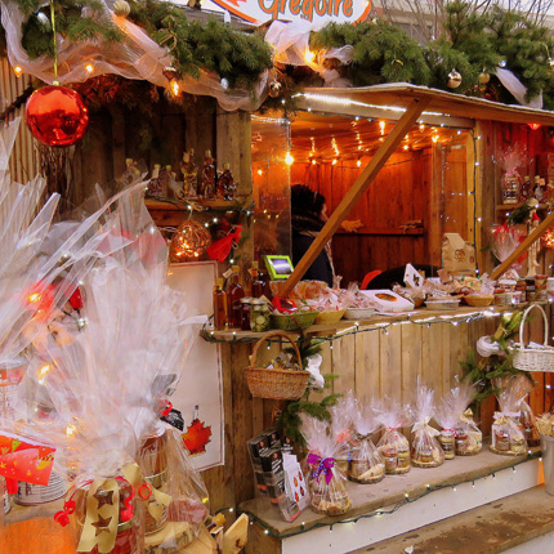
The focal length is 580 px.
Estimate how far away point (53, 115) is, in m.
2.390
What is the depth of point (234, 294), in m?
3.219
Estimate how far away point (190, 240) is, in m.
3.100
